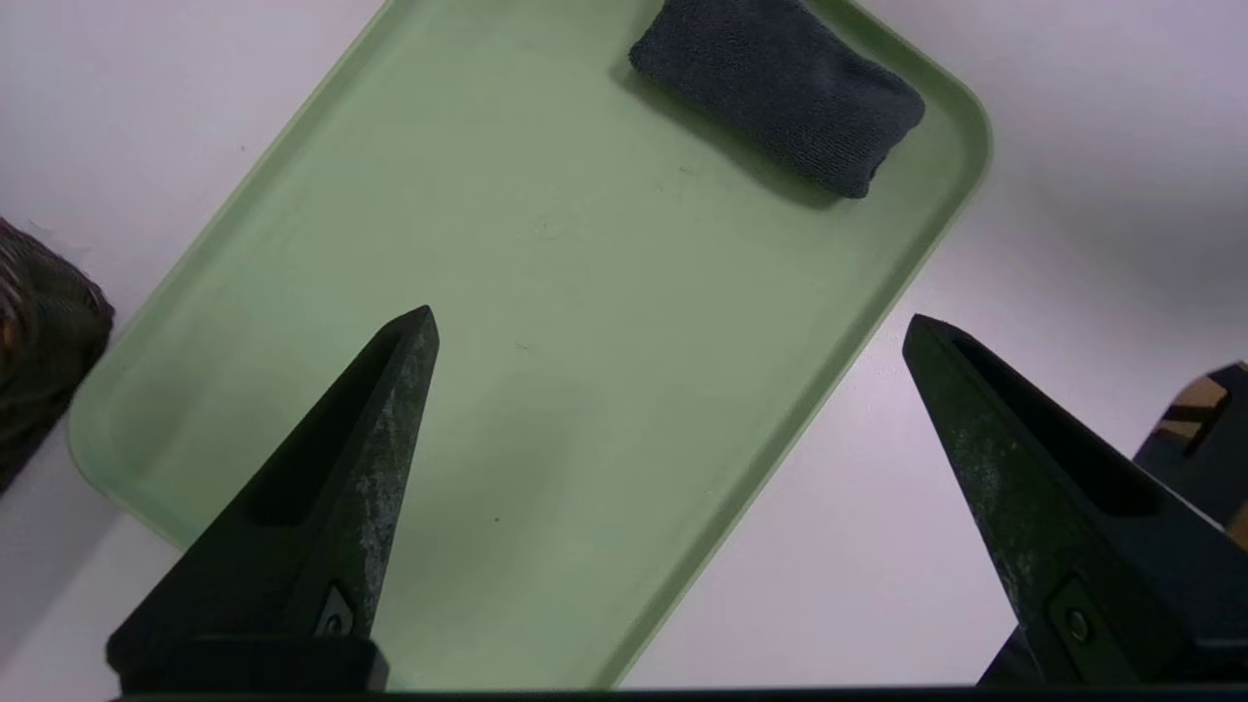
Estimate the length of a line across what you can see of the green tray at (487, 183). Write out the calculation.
Real size ~ 27.6 cm
Edge pixels: (296, 114), (775, 466)
Size in the image = sqrt((775 - 296)**2 + (466 - 114)**2) = 594 px
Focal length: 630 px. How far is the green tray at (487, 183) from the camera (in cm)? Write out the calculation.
Distance from the camera = focal length * real size / size in the image = 630 * 27.6 / 594 = 29.3 cm
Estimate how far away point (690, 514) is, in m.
0.29
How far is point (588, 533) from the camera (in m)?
0.29
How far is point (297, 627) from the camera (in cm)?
6.7
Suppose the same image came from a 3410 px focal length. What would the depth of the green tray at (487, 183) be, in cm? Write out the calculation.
Distance from the camera = focal length * real size / size in the image = 3410 * 27.6 / 594 = 158.4 cm
